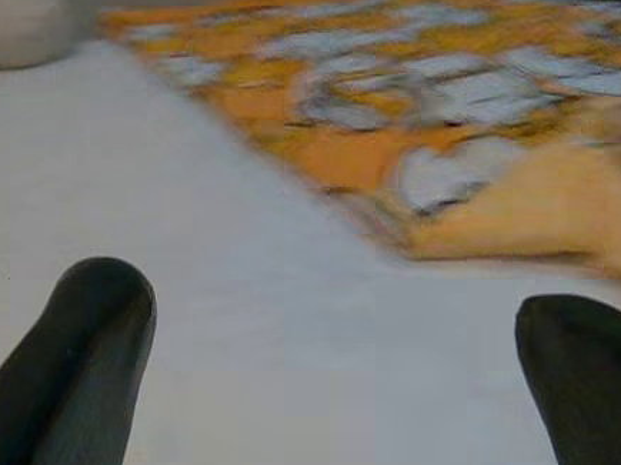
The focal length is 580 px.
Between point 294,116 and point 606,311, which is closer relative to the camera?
point 606,311

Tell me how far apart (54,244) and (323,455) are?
0.296 meters

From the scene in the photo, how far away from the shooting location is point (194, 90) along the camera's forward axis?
75.3cm

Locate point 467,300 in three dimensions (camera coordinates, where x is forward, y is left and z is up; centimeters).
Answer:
(37.1, -10.0, -4.4)

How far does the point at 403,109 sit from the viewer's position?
61.6 centimetres

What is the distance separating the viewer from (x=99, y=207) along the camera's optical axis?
1.680ft

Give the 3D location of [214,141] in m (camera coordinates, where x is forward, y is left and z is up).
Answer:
(0.619, 0.102, 0.095)

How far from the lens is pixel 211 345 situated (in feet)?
1.154

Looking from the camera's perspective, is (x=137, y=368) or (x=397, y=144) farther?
(x=397, y=144)

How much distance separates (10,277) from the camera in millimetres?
424

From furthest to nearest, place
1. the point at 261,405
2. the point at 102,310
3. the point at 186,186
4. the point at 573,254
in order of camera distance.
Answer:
1. the point at 186,186
2. the point at 573,254
3. the point at 261,405
4. the point at 102,310

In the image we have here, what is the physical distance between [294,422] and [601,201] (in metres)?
0.255

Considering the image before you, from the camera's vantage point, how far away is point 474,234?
0.410 metres

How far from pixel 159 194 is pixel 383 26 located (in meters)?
0.594

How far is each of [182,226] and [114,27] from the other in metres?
0.728

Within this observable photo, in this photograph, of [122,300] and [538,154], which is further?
[538,154]

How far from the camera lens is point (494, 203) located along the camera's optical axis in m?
0.427

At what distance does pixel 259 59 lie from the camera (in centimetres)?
83.5

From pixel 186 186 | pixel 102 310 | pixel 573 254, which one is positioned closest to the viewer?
pixel 102 310

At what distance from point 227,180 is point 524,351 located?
0.459m

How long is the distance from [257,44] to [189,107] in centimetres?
23.9

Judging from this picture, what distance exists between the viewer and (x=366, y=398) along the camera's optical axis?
310mm

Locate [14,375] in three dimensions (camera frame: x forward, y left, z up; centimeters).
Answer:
(6.6, 3.5, -1.7)
